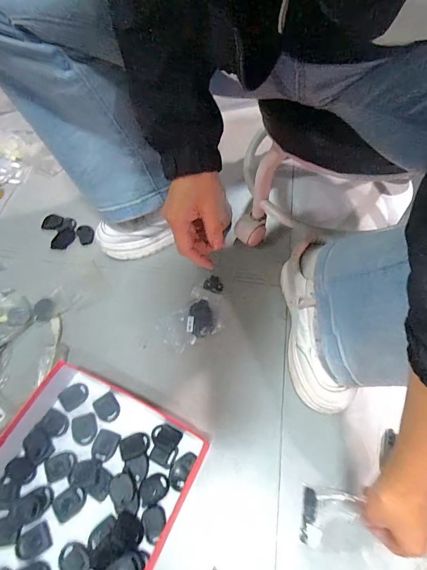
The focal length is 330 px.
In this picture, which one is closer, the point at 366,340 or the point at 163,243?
the point at 366,340

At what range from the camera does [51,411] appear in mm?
470

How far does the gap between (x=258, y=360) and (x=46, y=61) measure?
17.95 inches

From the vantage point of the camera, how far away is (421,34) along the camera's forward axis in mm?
211

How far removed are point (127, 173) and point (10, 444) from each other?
40.3cm

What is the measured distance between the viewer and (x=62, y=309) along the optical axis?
55.7cm

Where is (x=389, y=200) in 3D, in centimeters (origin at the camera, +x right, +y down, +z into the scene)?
(34.1, -16.5, 64.5)

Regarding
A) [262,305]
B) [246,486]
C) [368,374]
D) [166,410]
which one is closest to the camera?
[368,374]

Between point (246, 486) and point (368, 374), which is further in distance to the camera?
point (246, 486)

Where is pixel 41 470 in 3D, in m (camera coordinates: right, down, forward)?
(-0.224, 0.242, 0.434)

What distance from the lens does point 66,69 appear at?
35.6 cm

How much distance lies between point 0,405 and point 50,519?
0.557ft

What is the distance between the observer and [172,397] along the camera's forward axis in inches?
18.83

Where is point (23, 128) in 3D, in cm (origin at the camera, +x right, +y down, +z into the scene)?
(-44.6, -36.8, 78.1)

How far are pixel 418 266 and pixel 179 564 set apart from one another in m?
0.416

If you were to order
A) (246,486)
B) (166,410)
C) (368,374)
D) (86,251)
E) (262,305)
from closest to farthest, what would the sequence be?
(368,374), (246,486), (166,410), (262,305), (86,251)

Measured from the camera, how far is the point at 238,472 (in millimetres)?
432

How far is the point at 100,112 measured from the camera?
405 millimetres

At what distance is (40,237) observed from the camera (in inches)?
25.18

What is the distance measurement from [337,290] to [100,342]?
36.7 cm

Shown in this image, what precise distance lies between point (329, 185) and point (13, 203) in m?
0.654

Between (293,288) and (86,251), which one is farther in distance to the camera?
(86,251)

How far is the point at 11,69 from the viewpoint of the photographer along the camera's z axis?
0.358 m
